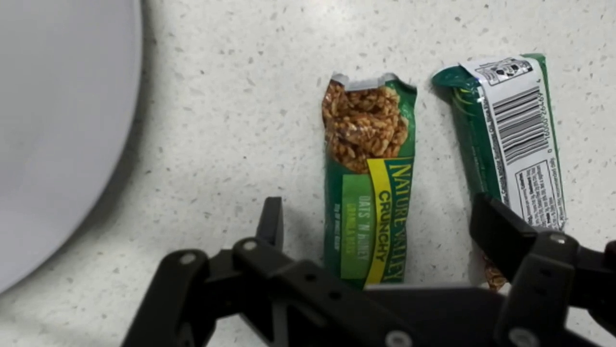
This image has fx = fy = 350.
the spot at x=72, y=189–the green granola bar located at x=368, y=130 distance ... 13 cm
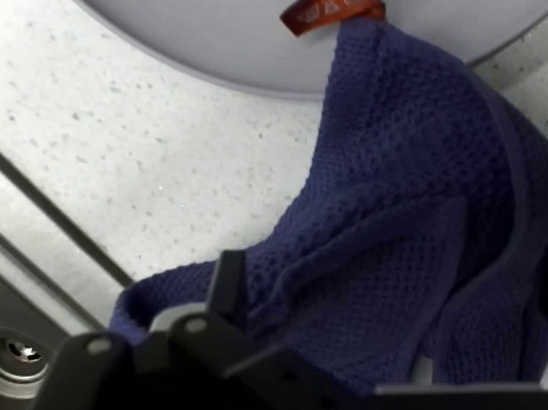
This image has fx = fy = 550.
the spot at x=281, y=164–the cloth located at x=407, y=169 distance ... 7 cm
